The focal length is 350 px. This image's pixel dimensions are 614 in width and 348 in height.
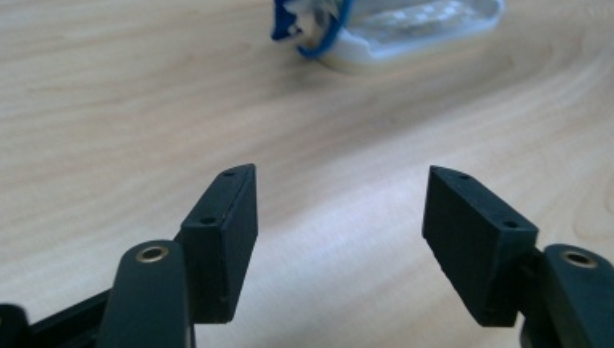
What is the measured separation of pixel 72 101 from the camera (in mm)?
206

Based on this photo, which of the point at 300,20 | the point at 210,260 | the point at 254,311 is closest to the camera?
the point at 210,260

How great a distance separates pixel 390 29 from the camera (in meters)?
0.267

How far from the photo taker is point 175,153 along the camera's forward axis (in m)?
0.186

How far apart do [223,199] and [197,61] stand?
0.187 meters

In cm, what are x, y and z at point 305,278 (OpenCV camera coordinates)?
(-0.1, 4.4, 14.7)

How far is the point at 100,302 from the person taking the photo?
0.213 feet

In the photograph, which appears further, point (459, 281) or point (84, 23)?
point (84, 23)

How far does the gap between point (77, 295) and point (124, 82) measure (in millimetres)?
138

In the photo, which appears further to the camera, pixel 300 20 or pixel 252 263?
pixel 300 20

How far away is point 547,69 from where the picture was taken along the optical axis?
0.267m

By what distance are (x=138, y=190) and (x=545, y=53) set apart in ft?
1.047

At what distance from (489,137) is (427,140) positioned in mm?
41

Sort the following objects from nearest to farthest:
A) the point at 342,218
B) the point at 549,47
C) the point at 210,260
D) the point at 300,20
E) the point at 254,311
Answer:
the point at 210,260, the point at 254,311, the point at 342,218, the point at 300,20, the point at 549,47

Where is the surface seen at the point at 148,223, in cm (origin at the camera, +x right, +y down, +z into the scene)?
(-7.2, 2.3, 15.8)

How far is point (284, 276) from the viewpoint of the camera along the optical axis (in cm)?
14.8

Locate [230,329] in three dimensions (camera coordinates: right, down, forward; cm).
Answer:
(-2.9, 5.9, 13.3)

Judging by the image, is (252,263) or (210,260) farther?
(252,263)

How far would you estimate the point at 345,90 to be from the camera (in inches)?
9.11

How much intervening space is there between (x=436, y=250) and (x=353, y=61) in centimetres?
17.1

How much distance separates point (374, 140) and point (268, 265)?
3.82 inches

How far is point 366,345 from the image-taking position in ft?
0.435

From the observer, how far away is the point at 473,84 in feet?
0.812
